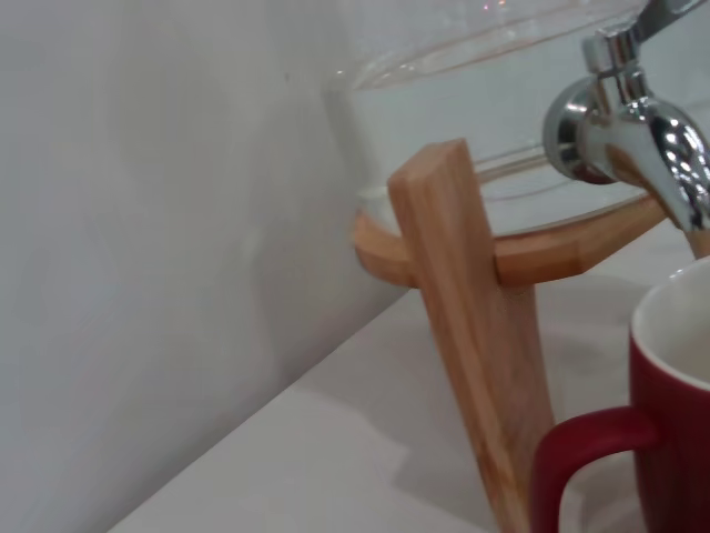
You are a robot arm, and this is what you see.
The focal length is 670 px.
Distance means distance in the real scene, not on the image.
- Estimate the distance that separates point (455, 77) and point (70, 470). No need to be exact. Reply in plain English.
- Roughly 0.25 meters in a straight line.
- How do point (556, 99) and point (36, 62) compare, which is closer to the camera? Reply in plain English.
- Should be point (556, 99).
- Is it point (276, 350) or point (70, 470) that's closer to the camera? Reply in plain English.
- Point (70, 470) is nearer the lens.
